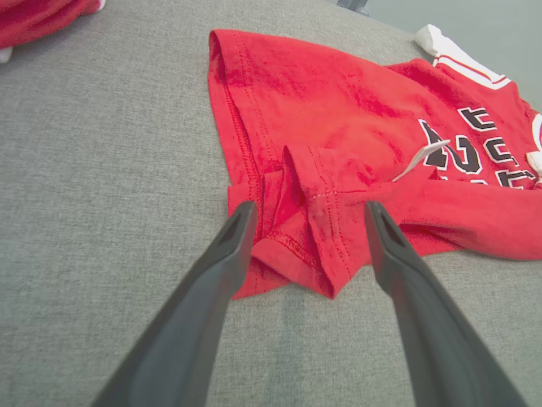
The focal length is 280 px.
The estimated depth of the spot at 283,17 from the camera is 10.0 inches.
From the lens, the spot at 538,175 is about 9.3 inches away.
The direct distance between the spot at 234,393 and the spot at 123,139 works out to 5.8 inches.
